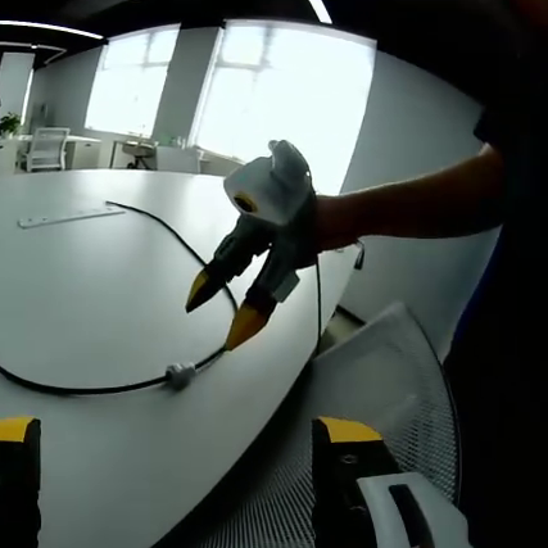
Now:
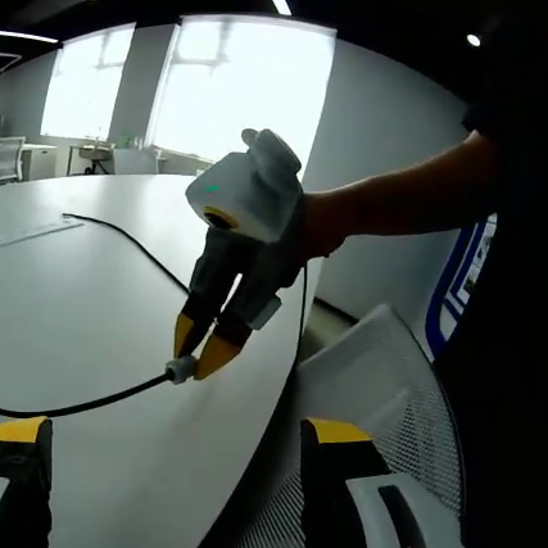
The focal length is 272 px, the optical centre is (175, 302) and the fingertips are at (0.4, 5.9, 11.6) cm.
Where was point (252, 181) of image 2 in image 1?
[270, 178]
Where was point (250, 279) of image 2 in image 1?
[272, 258]
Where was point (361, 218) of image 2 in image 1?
[374, 220]
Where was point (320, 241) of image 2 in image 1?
[332, 237]
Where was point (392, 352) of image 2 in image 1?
[404, 349]
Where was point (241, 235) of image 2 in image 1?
[260, 218]
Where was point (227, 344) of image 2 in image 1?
[256, 313]
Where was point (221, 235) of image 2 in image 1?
[247, 219]
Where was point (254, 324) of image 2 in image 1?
[277, 295]
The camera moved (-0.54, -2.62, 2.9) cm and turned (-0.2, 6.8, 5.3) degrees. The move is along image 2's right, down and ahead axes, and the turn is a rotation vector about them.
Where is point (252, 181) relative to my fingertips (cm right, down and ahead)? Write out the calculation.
Same point in image 1: (270, 178)
Lens distortion: too large to triangulate
Depth ≈ 15.5 cm
Right of the camera ≈ 4.8 cm
Down from the camera ≈ -7.6 cm
Offset = (right, down, depth) - fingertips = (4.8, -7.6, 15.5) - (0.4, 5.9, 11.6) = (4.4, -13.5, 3.9) cm
Is that point where the fingertips would close? no
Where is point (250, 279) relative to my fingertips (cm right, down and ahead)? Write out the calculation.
Same point in image 1: (272, 258)
Lens distortion: small
With the camera's turn undone = (272, 258) rotated by (0.2, -6.8, -5.3) degrees = (233, 251)
Disparity in y = 251 - 279 = -28 px
Pixels from centre = 251 - 302 = -51 px
Depth = (focal length × move down - pixels from centre × move ahead) / disparity = (272 × (-2.62) - (-51) × 2.9) / (-28) = (-712.64 - (-147.9)) / (-28) = -564.74 / (-28) = 20.2 cm
Right of the camera ≈ 5.7 cm
Down from the camera ≈ -1.8 cm
Offset = (right, down, depth) - fingertips = (5.7, -1.8, 20.2) - (0.4, 5.9, 11.6) = (5.3, -7.7, 8.6) cm
Is that point where the fingertips would close? no
